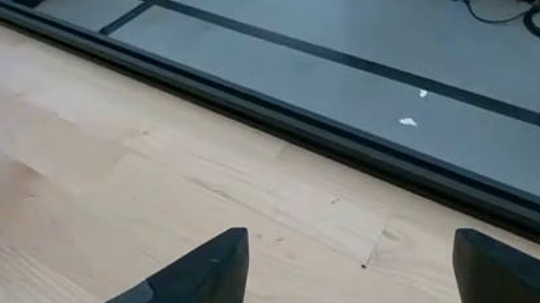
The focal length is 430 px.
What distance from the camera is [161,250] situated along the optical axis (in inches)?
10.63

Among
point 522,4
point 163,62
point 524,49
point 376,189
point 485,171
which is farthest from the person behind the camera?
point 522,4

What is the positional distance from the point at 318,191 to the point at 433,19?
1.904 metres

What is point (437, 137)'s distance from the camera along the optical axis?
1.442 metres

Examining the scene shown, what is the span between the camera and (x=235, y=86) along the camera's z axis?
0.341m

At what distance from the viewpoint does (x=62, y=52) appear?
1.412 ft

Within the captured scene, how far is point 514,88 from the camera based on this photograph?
5.133 feet

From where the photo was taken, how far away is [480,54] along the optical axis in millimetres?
1725

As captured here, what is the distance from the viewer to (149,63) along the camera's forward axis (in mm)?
377

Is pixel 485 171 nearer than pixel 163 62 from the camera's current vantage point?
No

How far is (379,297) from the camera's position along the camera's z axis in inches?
9.17

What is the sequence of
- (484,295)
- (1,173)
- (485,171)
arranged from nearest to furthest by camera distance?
(484,295)
(1,173)
(485,171)

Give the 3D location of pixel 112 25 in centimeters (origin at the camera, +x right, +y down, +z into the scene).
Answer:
(-74.7, -60.0, 214.5)

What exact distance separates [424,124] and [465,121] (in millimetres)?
147

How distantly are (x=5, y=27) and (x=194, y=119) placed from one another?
10.49 inches

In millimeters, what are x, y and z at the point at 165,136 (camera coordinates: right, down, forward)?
(-80, -11, 338)

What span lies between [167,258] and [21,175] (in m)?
0.140

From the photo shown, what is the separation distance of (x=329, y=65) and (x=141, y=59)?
4.829ft

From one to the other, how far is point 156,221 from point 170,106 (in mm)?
113

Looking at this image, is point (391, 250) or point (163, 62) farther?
point (163, 62)

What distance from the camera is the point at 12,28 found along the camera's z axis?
0.468 m

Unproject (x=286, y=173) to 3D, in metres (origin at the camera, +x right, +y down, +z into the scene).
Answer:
(0.012, 0.016, 0.300)

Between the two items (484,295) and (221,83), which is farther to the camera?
(221,83)
